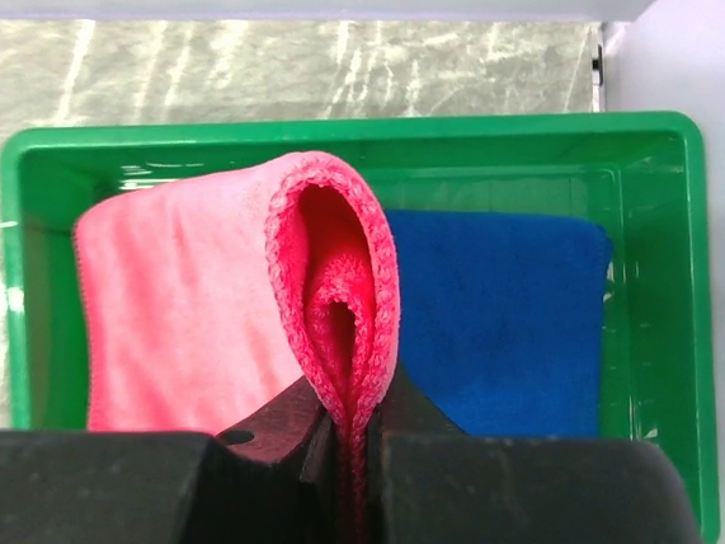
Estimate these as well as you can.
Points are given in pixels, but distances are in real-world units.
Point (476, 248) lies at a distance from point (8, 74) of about 0.31 m.
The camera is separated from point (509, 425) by 0.31 m.
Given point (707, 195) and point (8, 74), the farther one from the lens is point (8, 74).
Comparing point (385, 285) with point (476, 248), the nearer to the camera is point (385, 285).
